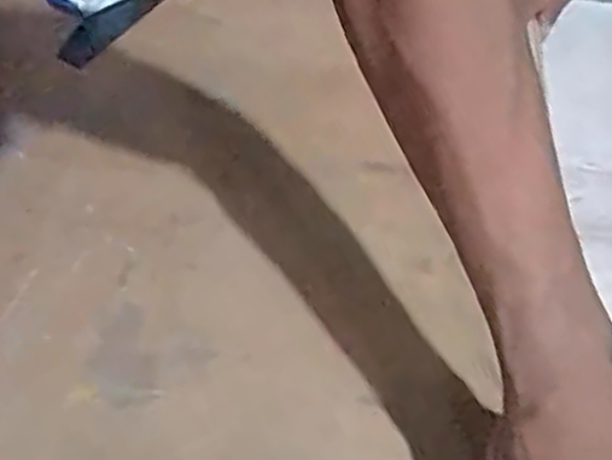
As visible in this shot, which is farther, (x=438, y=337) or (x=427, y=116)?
(x=438, y=337)

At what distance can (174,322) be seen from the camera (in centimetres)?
53.4

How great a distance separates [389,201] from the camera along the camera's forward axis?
632 millimetres

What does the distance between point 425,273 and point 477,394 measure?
105mm

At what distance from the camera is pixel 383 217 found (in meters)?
0.619

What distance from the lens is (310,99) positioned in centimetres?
74.8

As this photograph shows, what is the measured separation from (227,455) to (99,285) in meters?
0.153

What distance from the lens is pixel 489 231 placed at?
36.4 cm

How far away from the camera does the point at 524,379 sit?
36.7 centimetres

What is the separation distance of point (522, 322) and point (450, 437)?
15.5 cm

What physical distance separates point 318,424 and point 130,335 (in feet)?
0.443

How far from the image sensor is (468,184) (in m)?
0.363

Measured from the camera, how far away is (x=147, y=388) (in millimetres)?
499

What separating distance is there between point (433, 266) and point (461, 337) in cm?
6.5

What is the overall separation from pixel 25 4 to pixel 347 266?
1.380 feet

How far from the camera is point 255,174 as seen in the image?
639mm

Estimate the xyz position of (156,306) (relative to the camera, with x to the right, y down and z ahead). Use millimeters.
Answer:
(-101, 52, 542)

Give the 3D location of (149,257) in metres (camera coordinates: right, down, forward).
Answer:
(-0.111, 0.021, 0.568)

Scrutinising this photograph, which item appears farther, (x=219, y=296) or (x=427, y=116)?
(x=219, y=296)

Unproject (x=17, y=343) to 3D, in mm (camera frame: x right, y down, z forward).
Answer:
(-184, 73, 506)
